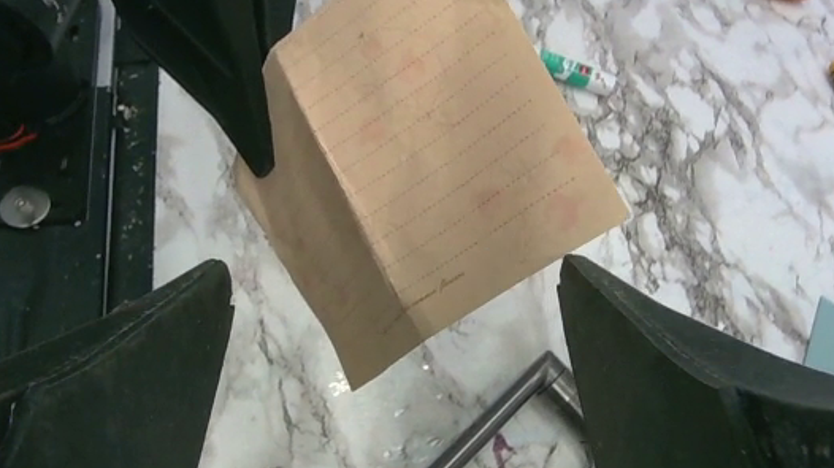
Prompt: How far must you still advance to be level with the metal bar at <454, 464> in mm? Leave out the unit.
Response: 30

Prompt: What left-right shift would put the TCP in line with the metal bar at <454, 464> in mm?
Response: 27 to the right

